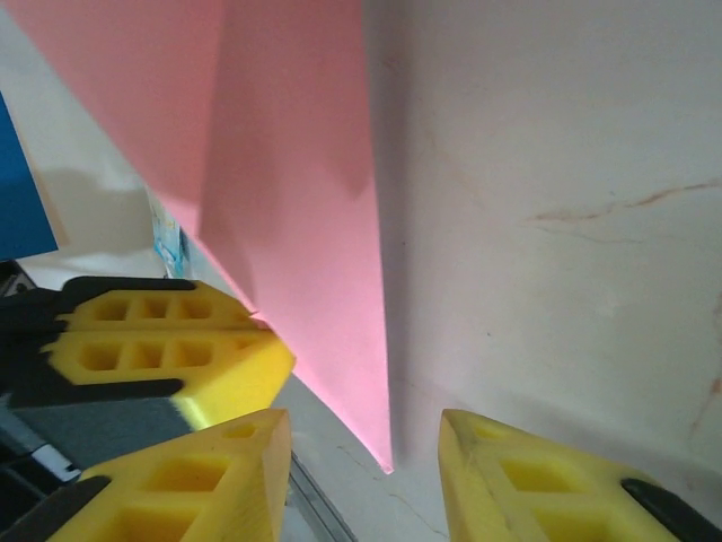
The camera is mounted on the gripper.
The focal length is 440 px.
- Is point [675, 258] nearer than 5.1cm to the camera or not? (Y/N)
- N
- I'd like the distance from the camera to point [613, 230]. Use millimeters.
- 84mm
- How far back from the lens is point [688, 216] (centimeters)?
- 7cm
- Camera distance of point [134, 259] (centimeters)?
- 67cm
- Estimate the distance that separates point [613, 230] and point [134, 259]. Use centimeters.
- 71cm
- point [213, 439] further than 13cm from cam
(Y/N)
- N
